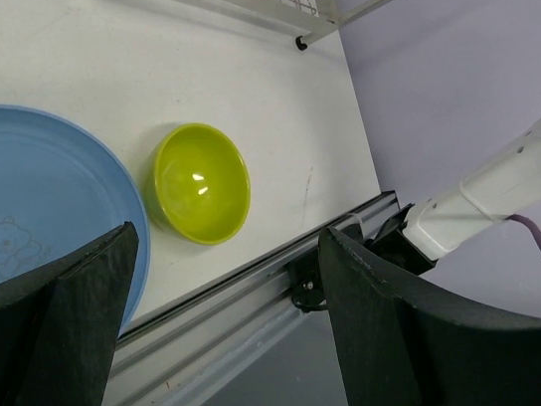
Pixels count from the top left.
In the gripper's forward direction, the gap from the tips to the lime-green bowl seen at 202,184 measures 0.174 m.
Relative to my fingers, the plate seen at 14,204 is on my left.
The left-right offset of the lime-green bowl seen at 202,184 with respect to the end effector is 0.036 m left.
